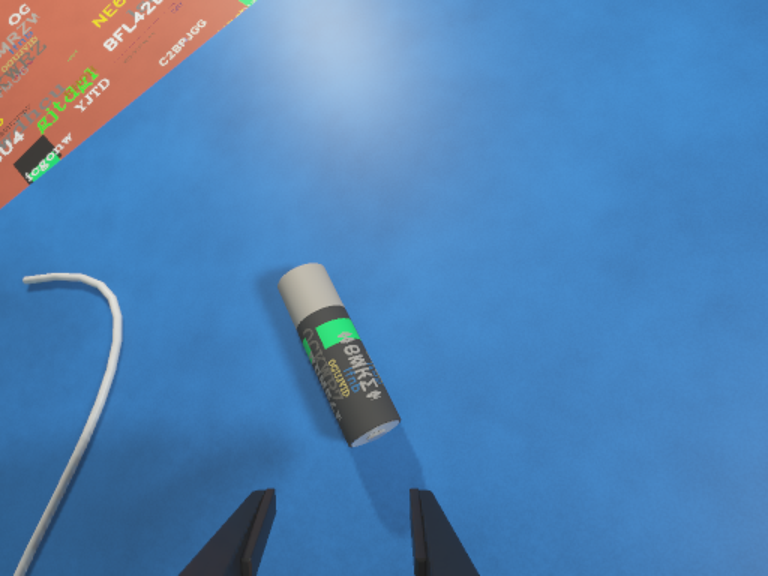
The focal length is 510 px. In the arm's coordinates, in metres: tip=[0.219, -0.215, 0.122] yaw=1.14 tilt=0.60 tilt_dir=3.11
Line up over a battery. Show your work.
Battery: at (338, 354)
Spot straight below the gripper: (396, 489)
Offset right in the image ≈ -0.017 m
Offset up in the image ≈ 0.046 m
Image right, in the arm's axes = (cos(yaw), sin(yaw)) = (cos(1.14), sin(1.14)) = (0.418, 0.909)
Image up, in the arm's axes = (-sin(yaw), cos(yaw)) = (-0.909, 0.418)
Move = offset right · image right + offset up · image up = -0.017 · (0.418, 0.909) + 0.046 · (-0.909, 0.418) = (-0.049, 0.004) m
Target = tip + move = (0.219, -0.215) + (-0.049, 0.004) = (0.170, -0.211) m
Distance to move = √((-0.049)² + 0.004²) = 0.049 m
Lined up to begin with (within 0.02 m)? 0.049 ≥ 0.02, so no
